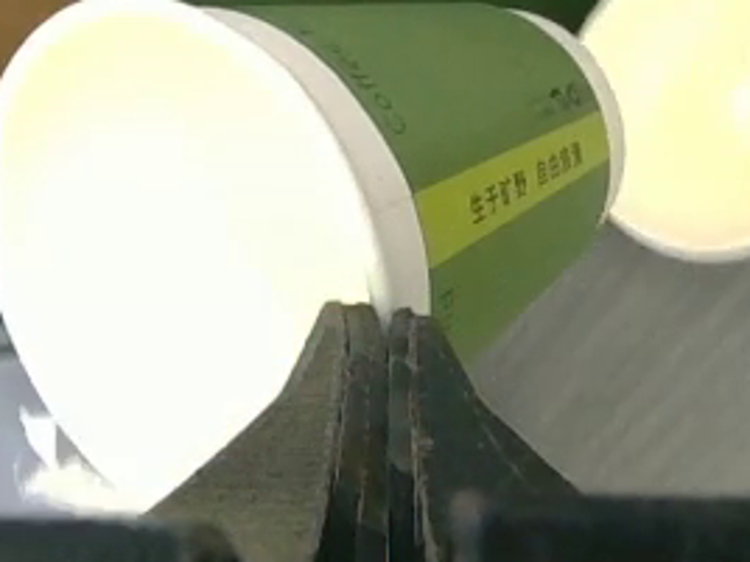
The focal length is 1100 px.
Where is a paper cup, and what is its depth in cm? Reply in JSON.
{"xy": [197, 177], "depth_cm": 18.9}
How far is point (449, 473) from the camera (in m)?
0.085
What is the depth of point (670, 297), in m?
0.456
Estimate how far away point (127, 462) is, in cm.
18.5
